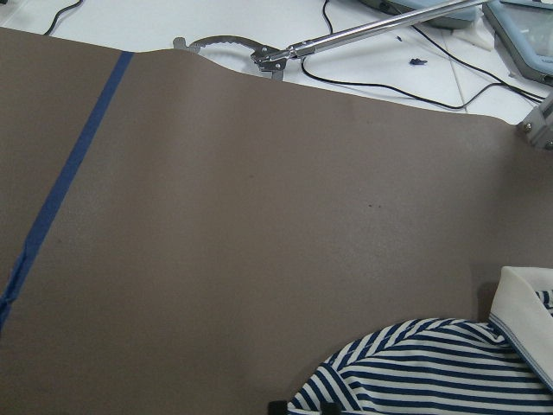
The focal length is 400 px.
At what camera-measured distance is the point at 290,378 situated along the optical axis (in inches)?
8.59

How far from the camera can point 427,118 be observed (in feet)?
1.214

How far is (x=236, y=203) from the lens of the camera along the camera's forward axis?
27.9 centimetres

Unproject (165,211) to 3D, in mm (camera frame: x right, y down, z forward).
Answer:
(-74, 1, 265)

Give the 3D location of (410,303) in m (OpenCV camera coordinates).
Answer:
(0.085, 0.060, 0.257)

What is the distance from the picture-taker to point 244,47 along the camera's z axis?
56.0 centimetres

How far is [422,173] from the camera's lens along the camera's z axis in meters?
0.328

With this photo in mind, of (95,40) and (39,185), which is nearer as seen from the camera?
(39,185)

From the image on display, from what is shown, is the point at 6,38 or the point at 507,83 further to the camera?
the point at 507,83

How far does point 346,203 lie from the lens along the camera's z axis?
29.6 cm

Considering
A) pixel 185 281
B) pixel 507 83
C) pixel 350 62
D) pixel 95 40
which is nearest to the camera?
pixel 185 281

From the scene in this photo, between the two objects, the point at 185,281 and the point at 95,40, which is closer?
the point at 185,281

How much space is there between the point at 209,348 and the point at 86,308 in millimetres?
71

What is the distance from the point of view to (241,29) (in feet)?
1.948

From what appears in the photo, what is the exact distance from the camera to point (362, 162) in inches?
12.76

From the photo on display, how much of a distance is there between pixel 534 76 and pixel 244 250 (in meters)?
0.625

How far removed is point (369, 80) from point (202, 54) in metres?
0.236

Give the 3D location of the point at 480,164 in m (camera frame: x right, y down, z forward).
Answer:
(0.176, -0.039, 0.346)

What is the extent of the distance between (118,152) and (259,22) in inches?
16.35

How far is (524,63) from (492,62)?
4.5 centimetres

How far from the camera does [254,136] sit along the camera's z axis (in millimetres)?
320

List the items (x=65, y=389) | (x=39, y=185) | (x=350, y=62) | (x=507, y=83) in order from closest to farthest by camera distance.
1. (x=65, y=389)
2. (x=39, y=185)
3. (x=350, y=62)
4. (x=507, y=83)

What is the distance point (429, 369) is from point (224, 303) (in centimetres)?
12.4
